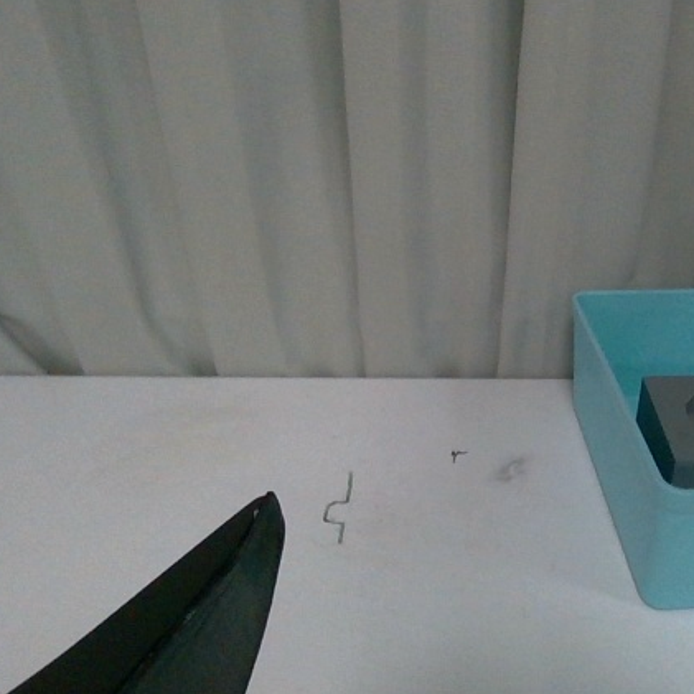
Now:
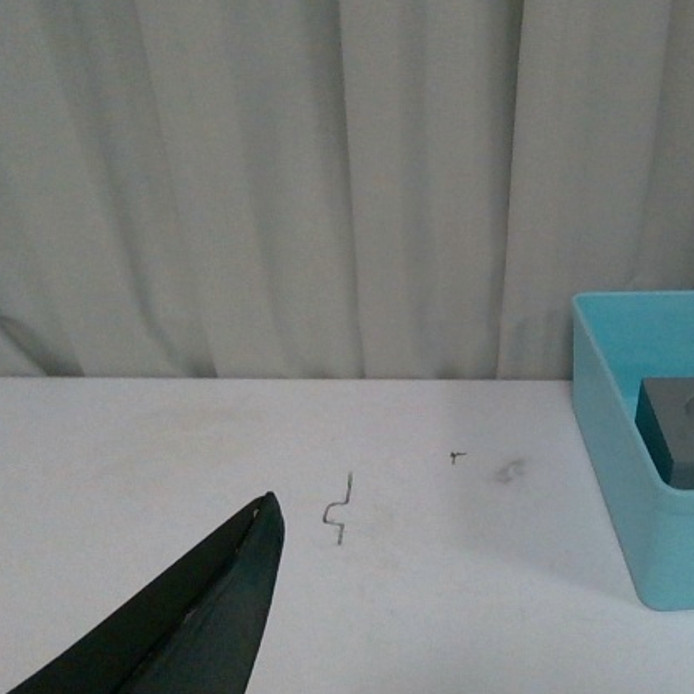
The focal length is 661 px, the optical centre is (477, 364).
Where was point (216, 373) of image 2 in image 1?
[217, 371]
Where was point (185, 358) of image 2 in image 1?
[186, 356]
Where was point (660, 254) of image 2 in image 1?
[660, 253]
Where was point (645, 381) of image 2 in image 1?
[646, 380]
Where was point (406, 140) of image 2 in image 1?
[407, 139]
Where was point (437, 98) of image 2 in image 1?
[438, 96]
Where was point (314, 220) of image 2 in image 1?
[314, 218]
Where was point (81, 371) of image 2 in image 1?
[81, 370]
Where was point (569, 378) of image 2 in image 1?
[570, 377]
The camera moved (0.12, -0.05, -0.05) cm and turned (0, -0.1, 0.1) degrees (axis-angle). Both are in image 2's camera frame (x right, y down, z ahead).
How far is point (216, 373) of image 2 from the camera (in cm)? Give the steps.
Same point in image 1: (217, 371)
Lens distortion: small
With the camera's turn undone = (217, 371) rotated by (0, 0.1, -0.1) degrees = (218, 371)
Disparity in x = 218 - 216 = 2 px, too small to triangulate
Estimated depth: about 60.3 cm
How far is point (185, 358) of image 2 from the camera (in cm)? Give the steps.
Same point in image 1: (186, 356)
Lens distortion: small
With the camera's turn undone = (186, 356) rotated by (0, 0.1, -0.1) degrees = (187, 357)
Disparity in x = 187 - 185 = 2 px, too small to triangulate
Estimated depth: about 60.0 cm
